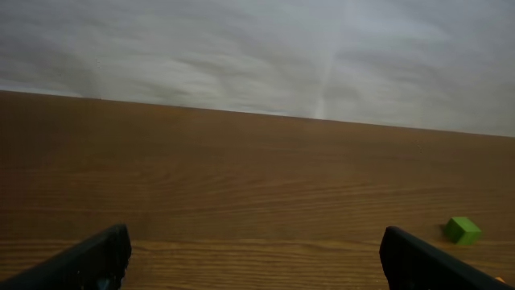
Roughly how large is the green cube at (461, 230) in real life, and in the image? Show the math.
True size ≈ 3.9 cm
Opposite edges: (451, 241), (471, 221)
Apparent size = sqrt((471 - 451)^2 + (241 - 221)^2) = 28 px
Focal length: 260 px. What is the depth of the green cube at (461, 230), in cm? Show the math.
Depth = focal length * true size / apparent size = 260 * 3.9 / 28 = 36.2 cm
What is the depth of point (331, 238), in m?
0.335
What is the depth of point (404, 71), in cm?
64.3
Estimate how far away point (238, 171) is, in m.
0.435
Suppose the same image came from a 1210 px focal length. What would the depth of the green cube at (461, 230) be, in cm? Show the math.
Depth = focal length * true size / apparent size = 1210 * 3.9 / 28 = 168.5 cm
